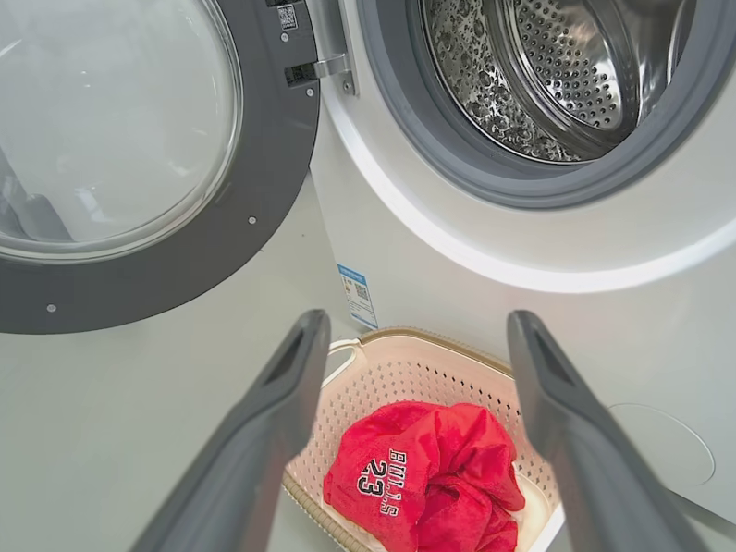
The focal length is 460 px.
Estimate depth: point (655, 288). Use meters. 0.338 meters
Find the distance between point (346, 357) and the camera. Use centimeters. 63.7 centimeters
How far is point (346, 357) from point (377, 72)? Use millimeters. 362 millimeters
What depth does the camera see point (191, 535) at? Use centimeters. 5.9 centimeters
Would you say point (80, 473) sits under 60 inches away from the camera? yes
